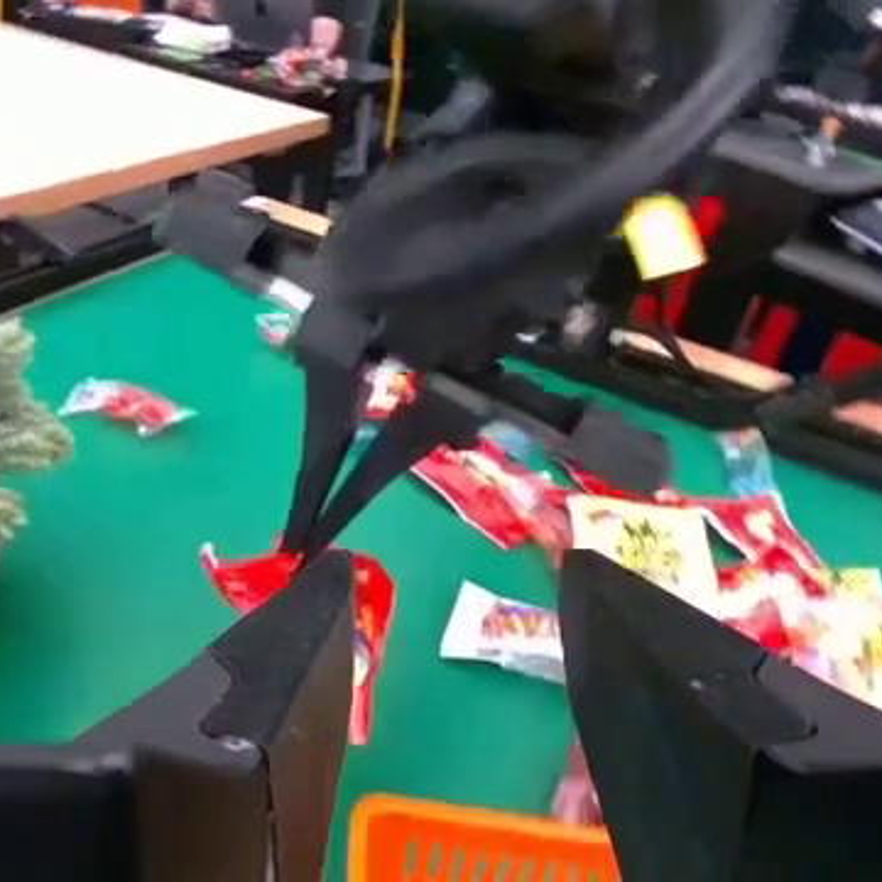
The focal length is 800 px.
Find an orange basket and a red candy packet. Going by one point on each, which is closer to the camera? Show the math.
Orange basket: pixel (422, 841), depth ≈ 23.1 cm
Red candy packet: pixel (116, 400), depth ≈ 47.4 cm
Comparison: 23.1 < 47.4
Closer: orange basket
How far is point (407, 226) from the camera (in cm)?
22.5
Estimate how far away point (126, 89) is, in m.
1.059
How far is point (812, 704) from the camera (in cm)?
6.3
